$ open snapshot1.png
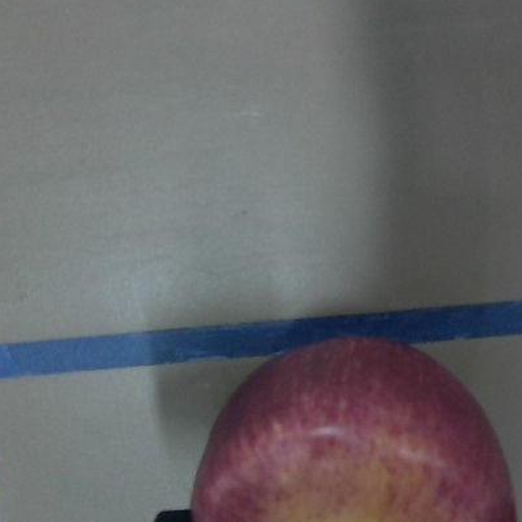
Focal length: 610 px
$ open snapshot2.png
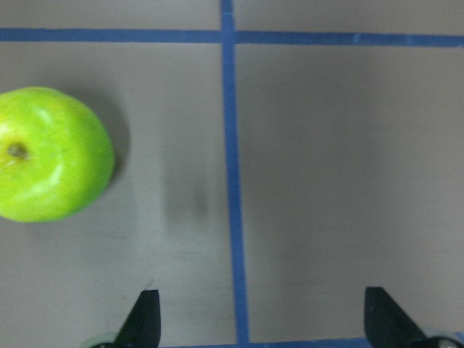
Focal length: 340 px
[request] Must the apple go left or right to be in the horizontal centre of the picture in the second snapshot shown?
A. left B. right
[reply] B
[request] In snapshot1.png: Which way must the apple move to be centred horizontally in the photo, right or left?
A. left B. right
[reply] A
